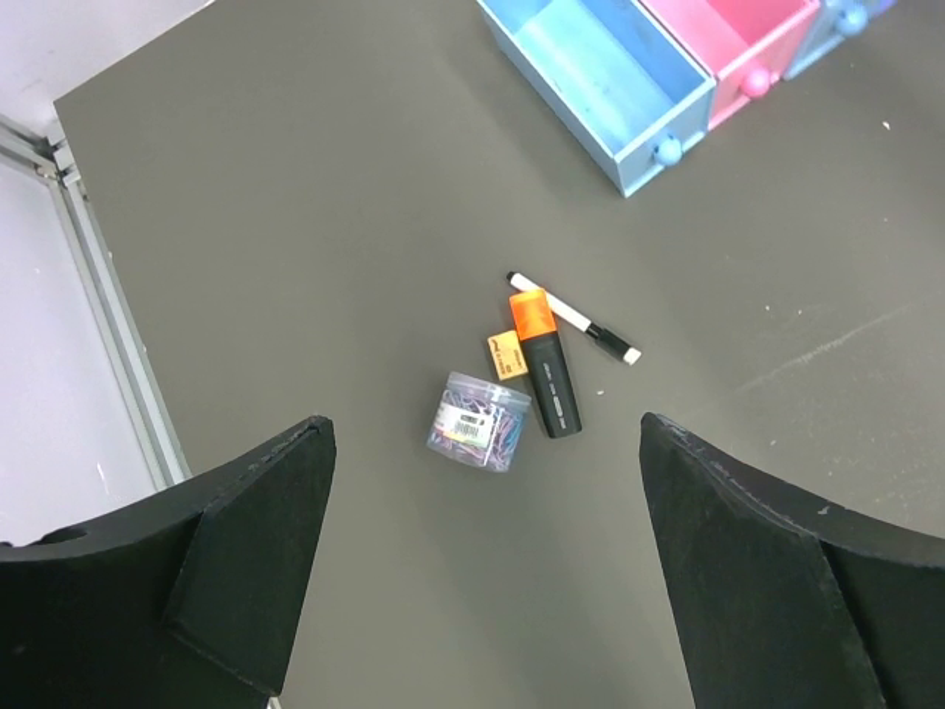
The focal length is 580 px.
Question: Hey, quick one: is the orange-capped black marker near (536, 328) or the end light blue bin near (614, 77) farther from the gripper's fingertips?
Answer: the end light blue bin

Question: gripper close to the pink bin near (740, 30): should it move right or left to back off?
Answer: left

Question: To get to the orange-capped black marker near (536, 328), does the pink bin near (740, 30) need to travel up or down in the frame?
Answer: down

